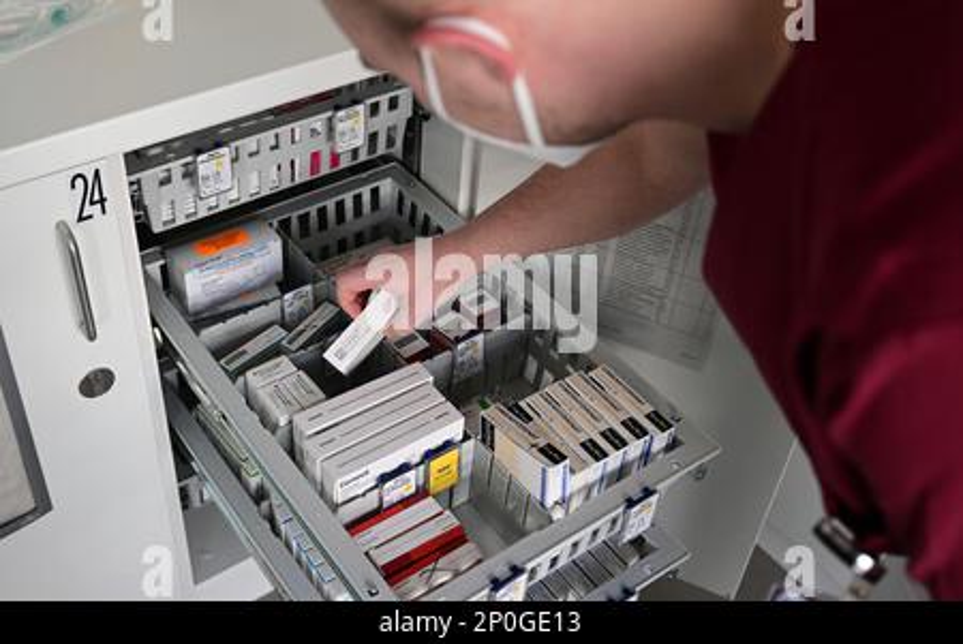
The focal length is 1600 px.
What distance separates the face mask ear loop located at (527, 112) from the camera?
154 cm
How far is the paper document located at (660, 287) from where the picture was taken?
231 cm
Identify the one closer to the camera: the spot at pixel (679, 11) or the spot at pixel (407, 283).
the spot at pixel (679, 11)
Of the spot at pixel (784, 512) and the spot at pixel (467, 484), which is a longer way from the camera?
the spot at pixel (784, 512)
